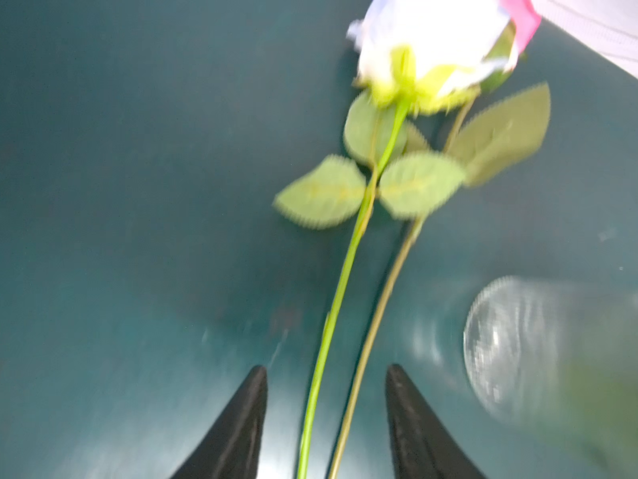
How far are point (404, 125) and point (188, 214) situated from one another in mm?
135

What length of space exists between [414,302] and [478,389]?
67 mm

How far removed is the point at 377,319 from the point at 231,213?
0.337ft

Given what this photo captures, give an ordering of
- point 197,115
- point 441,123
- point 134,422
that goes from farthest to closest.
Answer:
point 441,123 → point 197,115 → point 134,422

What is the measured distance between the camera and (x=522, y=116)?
15.1 centimetres

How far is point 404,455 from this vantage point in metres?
0.080

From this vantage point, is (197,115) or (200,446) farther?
(197,115)

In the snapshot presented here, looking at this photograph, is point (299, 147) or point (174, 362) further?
point (299, 147)

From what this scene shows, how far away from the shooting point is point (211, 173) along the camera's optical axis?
15.1 cm

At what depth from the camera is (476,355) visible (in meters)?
0.173

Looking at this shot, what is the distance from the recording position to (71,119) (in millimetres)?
139

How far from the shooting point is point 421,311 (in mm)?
169

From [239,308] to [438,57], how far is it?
16.0 cm

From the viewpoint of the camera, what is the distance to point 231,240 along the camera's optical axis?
14.9 centimetres

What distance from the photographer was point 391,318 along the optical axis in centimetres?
16.4

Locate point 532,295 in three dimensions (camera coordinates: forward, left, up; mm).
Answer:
(188, -153, -37)

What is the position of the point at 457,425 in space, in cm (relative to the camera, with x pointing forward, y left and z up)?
(16.5, -8.5, -10.7)
